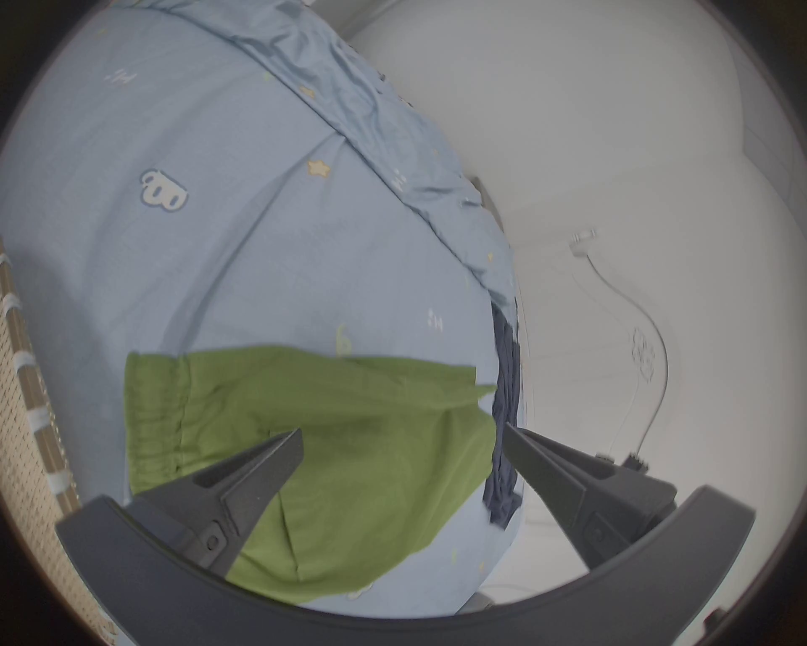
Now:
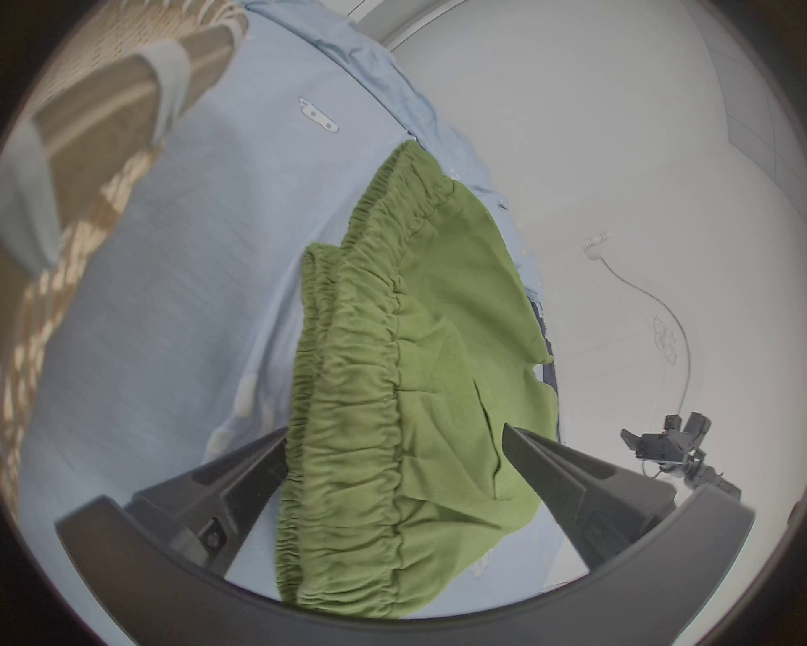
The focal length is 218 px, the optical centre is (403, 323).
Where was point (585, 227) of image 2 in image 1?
[574, 219]
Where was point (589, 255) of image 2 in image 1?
[575, 251]
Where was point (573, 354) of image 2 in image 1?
[544, 356]
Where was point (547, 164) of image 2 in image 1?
[539, 147]
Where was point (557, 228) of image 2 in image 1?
[545, 217]
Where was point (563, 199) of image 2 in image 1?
[554, 185]
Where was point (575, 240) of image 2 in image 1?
[561, 233]
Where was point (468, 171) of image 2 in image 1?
[418, 169]
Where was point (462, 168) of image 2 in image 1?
[410, 167]
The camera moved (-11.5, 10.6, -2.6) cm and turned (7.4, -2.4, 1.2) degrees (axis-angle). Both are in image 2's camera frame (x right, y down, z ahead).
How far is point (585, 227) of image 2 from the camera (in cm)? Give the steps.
In image 1: (574, 219)
Lens distortion: too large to triangulate
Depth ≈ 108.2 cm
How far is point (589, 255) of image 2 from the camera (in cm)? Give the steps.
In image 1: (575, 251)
Lens distortion: too large to triangulate
Depth ≈ 98.5 cm
